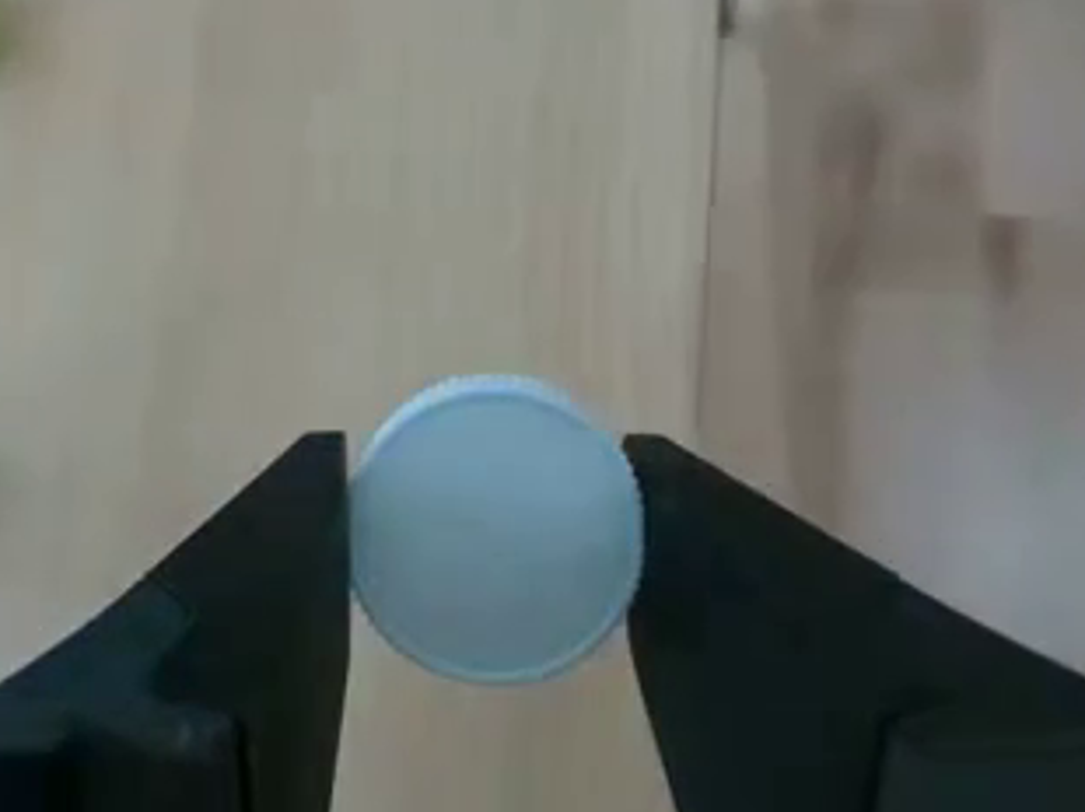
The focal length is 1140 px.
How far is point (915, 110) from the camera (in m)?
0.314
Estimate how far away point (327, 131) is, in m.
0.200
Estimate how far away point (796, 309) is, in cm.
31.1
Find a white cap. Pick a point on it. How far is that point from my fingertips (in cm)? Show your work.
Where the fingertips would meet: at (489, 485), depth ≈ 11.0 cm
White cap: at (495, 488), depth ≈ 10.0 cm
Forward = object depth − fingertip depth = 10.0 − 11.0 = -1.0 cm
Right of the fingertips ≈ 0.0 cm
Down from the fingertips ≈ -0.1 cm
Straight-line distance = √(forward² + right² + down²) = √((-1.0)² + 0.0² + (-0.1)²) = 1.0 cm
